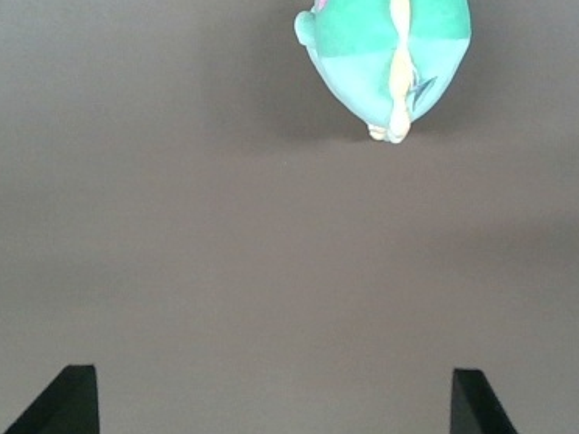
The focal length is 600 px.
> in my own camera frame should I move up or down so I'm pointing straight at the green plush dinosaur at column 383, row 33
up
> The green plush dinosaur at column 383, row 33, left of the hand or right of it?
right
> Tell me the distance from the viewpoint to the green plush dinosaur at column 383, row 33. No need to be exact.
about 365 mm
